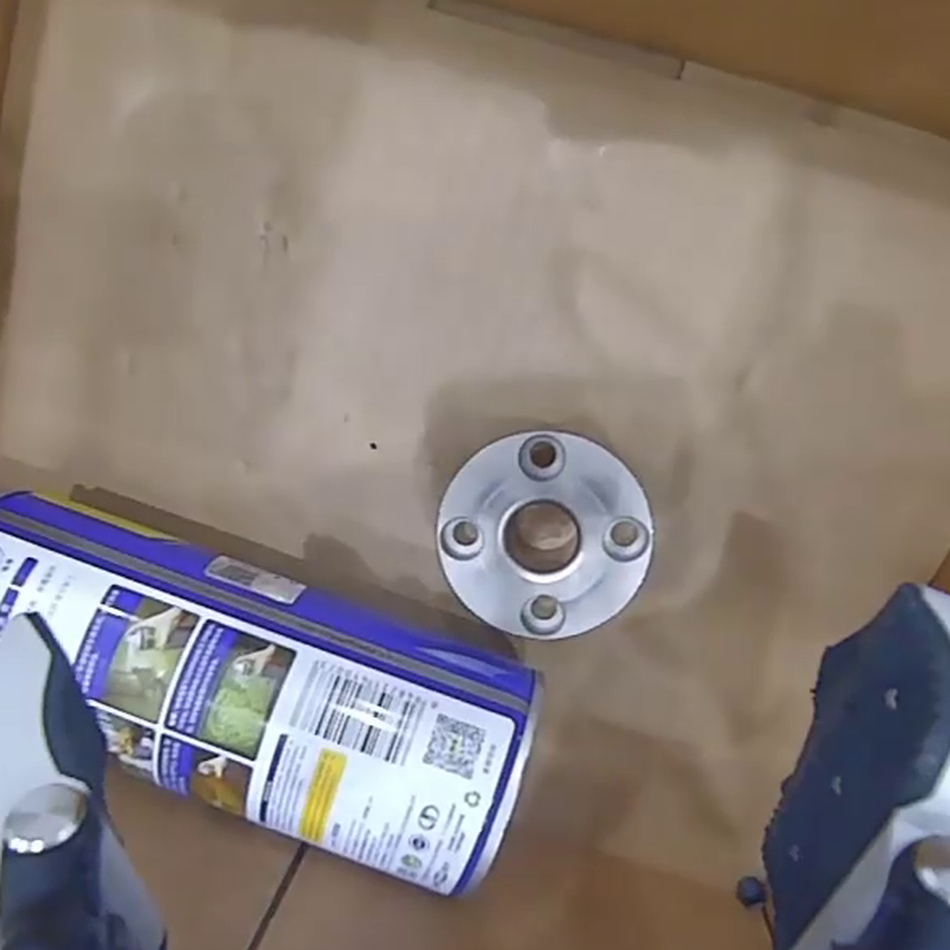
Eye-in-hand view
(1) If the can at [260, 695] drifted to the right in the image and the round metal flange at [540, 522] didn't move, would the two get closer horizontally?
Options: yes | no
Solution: yes
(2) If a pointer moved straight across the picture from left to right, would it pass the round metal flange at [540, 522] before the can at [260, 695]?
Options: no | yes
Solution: no
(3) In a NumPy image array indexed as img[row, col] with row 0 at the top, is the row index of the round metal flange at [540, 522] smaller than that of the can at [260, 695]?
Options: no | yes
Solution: yes
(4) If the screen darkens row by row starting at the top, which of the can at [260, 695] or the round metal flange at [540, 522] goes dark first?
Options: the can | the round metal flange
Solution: the round metal flange
